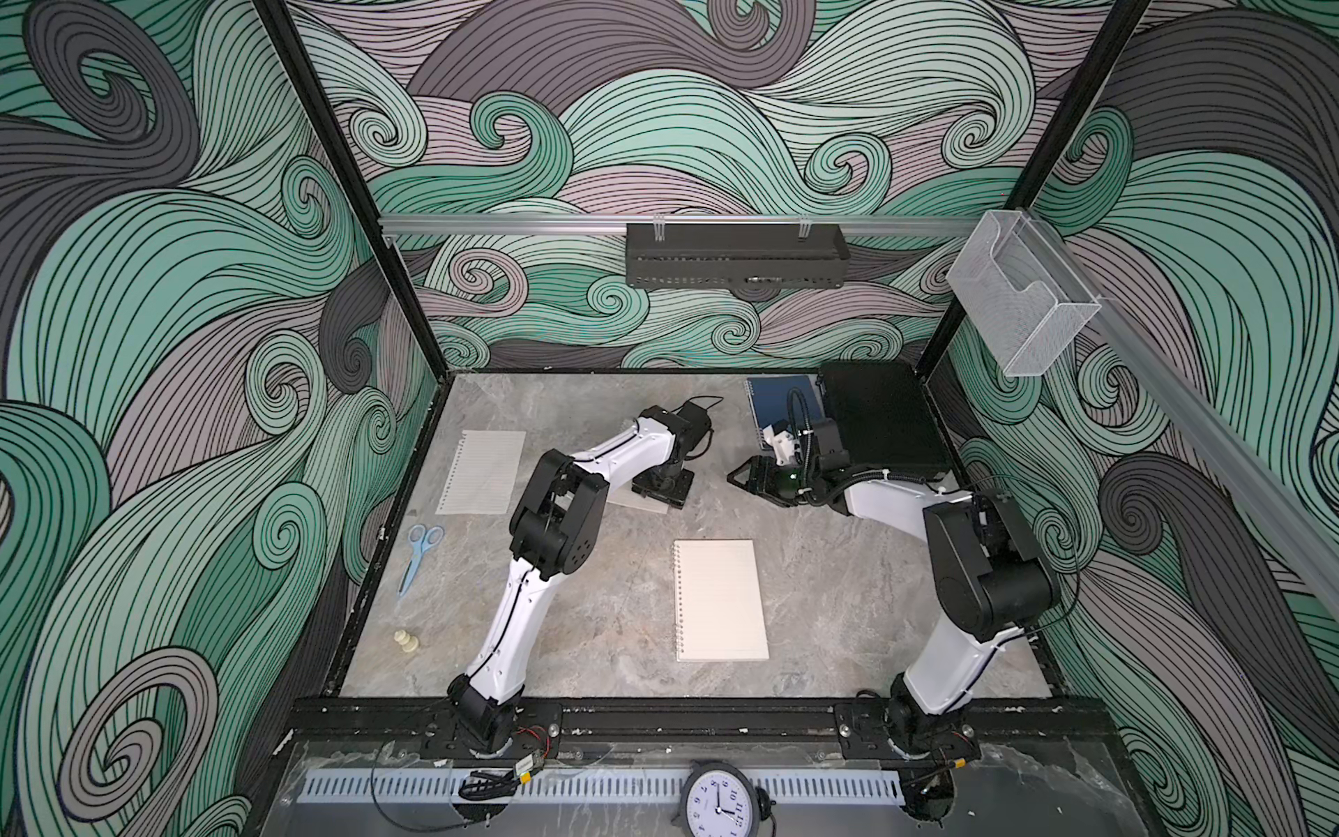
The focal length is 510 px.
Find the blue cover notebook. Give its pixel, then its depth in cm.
(780, 398), 117.9 cm
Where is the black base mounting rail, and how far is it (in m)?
(365, 720), 0.762 m
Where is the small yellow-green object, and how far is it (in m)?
(409, 643), 0.806 m
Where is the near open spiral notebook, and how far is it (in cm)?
(718, 616), 85.1 cm
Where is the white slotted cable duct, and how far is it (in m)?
(316, 786), 0.710 m
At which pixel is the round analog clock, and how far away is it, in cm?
(717, 798), 67.6 cm
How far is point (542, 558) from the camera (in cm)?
60.2
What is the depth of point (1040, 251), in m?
0.873
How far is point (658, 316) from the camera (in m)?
1.155
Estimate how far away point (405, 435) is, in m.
1.115
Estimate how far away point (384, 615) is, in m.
0.864
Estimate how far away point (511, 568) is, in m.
0.620
